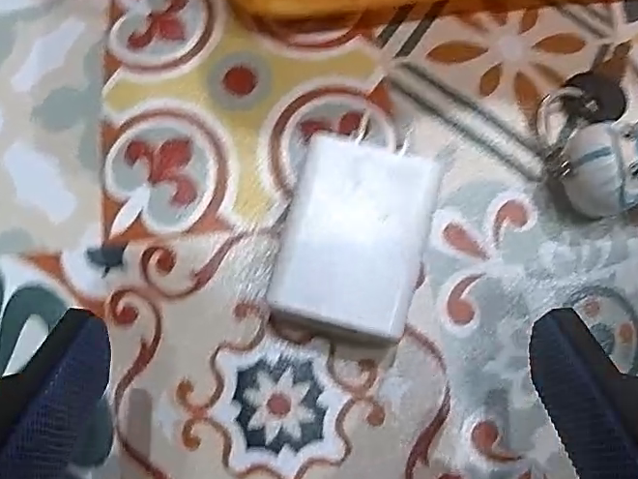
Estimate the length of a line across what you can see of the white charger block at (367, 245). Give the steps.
Real span ≈ 3.5 cm
Opposite edges: (283, 225), (422, 259)
Apparent span = sqrt((422 - 283)^2 + (259 - 225)^2) = 143 px
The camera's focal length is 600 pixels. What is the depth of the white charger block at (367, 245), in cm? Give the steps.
Distance = focal length * real span / apparent span = 600 * 3.5 / 143 = 14.7 cm
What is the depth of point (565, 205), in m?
0.17
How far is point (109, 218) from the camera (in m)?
0.17
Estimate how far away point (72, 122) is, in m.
0.19
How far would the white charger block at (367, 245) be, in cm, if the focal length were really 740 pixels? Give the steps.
Distance = focal length * real span / apparent span = 740 * 3.5 / 143 = 18.1 cm
